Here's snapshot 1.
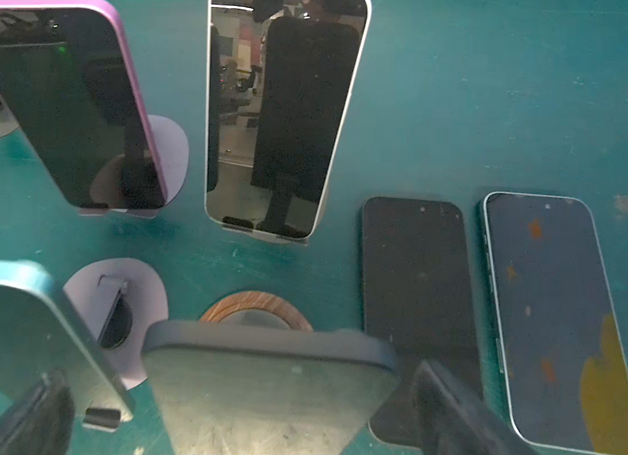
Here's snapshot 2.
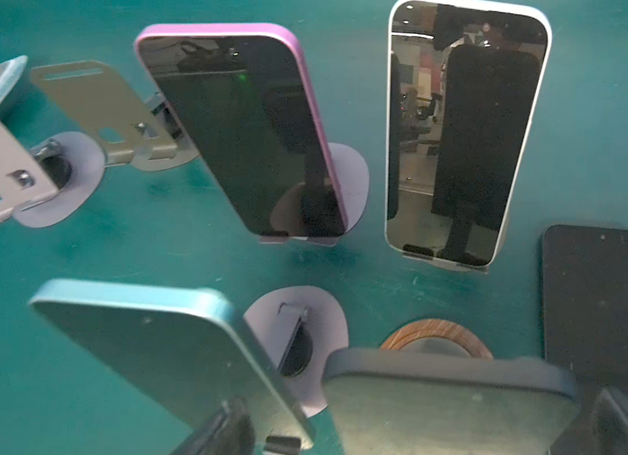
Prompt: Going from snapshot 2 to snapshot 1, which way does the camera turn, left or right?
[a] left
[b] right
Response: b

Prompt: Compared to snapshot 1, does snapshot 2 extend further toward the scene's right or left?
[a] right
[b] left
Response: b

